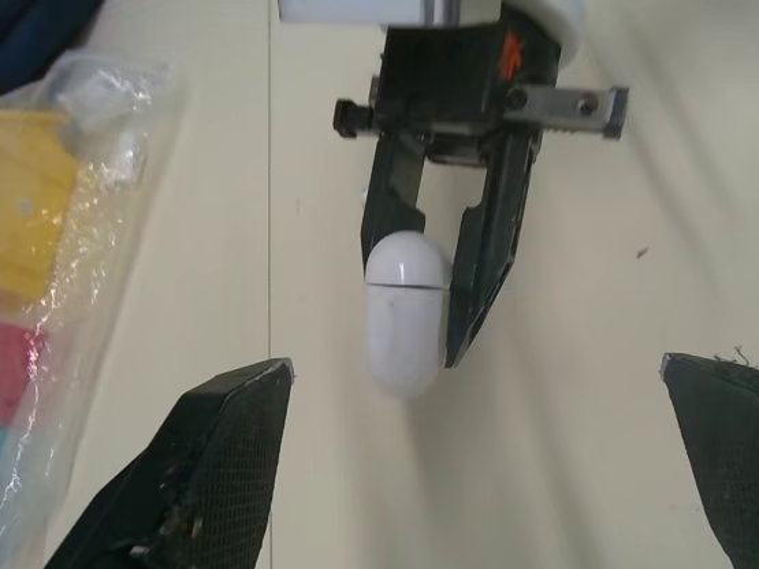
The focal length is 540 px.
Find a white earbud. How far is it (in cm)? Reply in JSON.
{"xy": [408, 274], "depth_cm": 15.9}
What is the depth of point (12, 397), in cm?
36.2
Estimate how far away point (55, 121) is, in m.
0.436
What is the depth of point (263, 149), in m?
0.430
